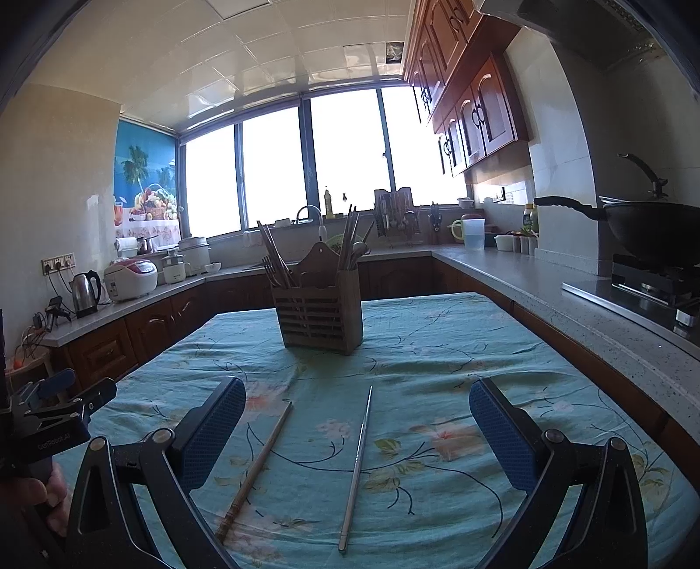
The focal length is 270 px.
Between the holder at pixel column 322, row 313 and the point at column 235, row 344, the nearer to the camera turns out to be the holder at pixel column 322, row 313.
The point at column 340, row 309 appears at a camera distance of 42 cm.
In this photo, of the table at pixel column 438, row 350 and the point at column 215, row 432, the more distant one is the table at pixel column 438, row 350.
From where the picture was taken, the point at column 314, row 235 is about 198 cm away.
Looking at the point at column 359, row 176 and the point at column 447, row 425, the camera sits closer to the point at column 447, row 425.
The estimated depth of the point at column 259, row 433 from the camera is 26 cm.
The vector from the holder at pixel column 322, row 313 to the point at column 235, row 344 has a length of 23 cm.
